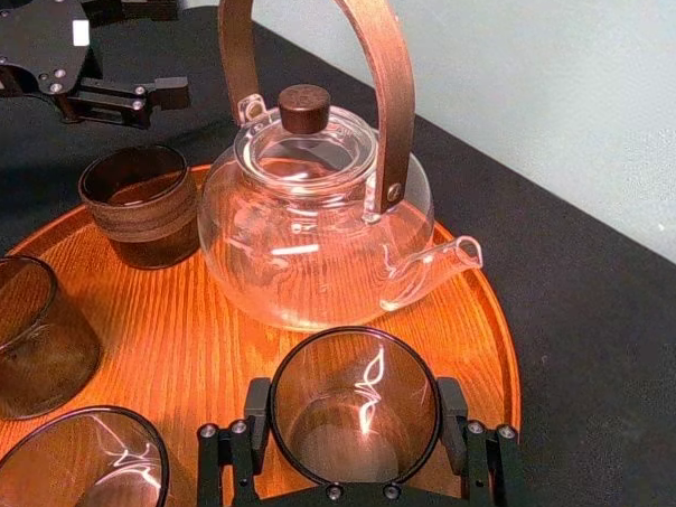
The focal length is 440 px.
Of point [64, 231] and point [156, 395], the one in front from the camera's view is point [156, 395].
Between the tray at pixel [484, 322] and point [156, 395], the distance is 7.6 inches.
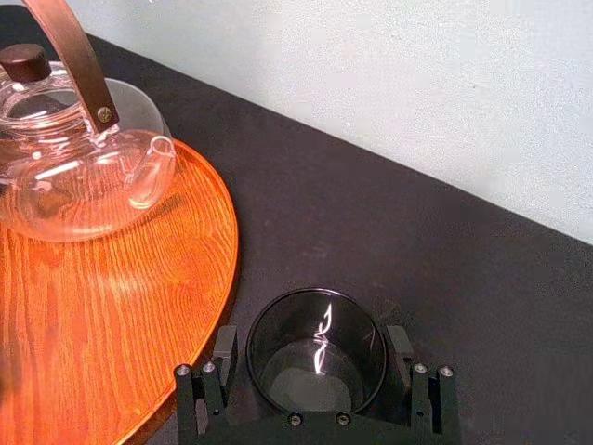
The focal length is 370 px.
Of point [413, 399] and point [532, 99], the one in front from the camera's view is point [413, 399].
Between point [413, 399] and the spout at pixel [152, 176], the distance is 8.1 inches.
